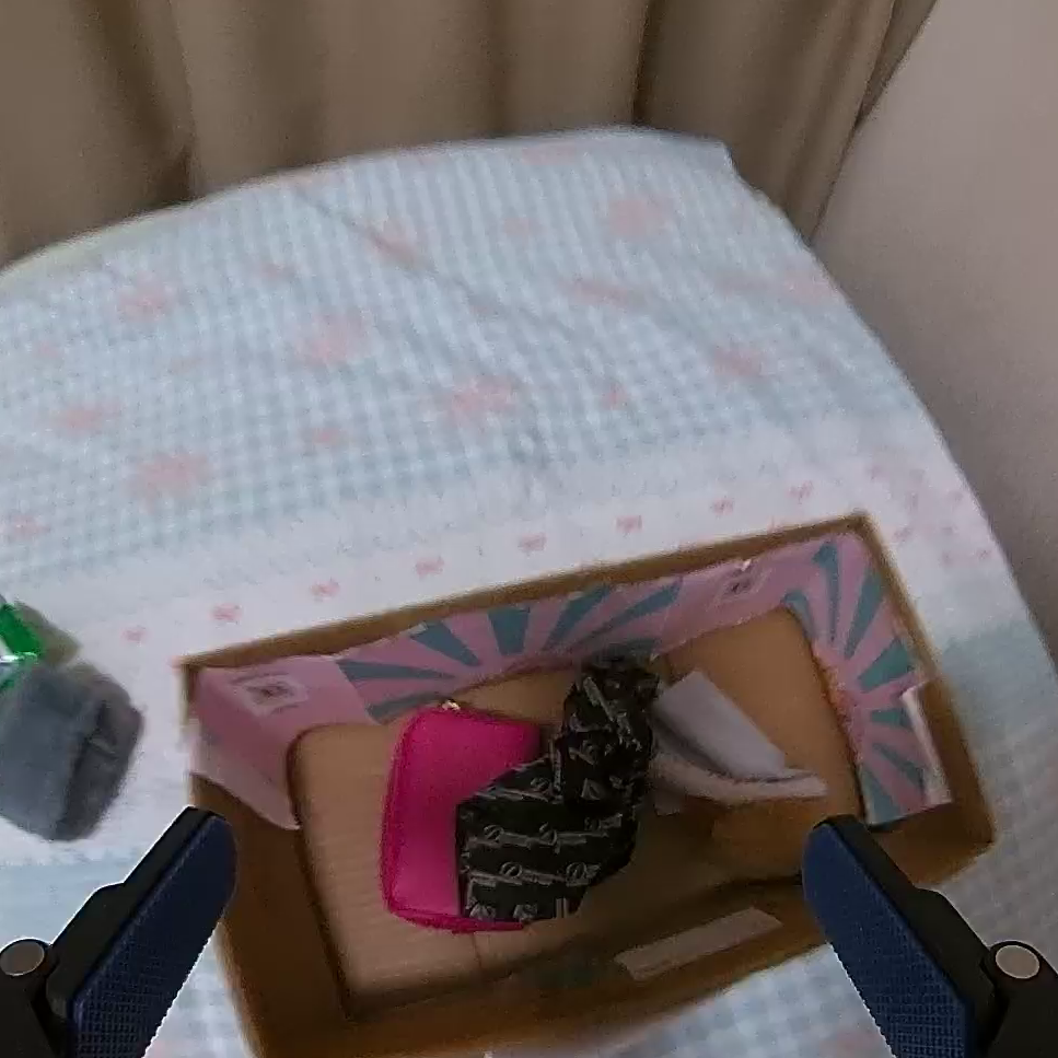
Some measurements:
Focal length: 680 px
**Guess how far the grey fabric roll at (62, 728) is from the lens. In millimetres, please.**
283 millimetres.

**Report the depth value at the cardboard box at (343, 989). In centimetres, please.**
28.6 centimetres.

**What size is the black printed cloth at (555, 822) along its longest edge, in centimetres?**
11.4 centimetres.

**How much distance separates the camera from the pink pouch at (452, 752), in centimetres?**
29.6 centimetres.

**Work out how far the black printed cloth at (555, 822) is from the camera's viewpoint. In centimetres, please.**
26.7 centimetres.

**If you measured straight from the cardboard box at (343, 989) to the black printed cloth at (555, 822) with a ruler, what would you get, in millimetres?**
141 millimetres.

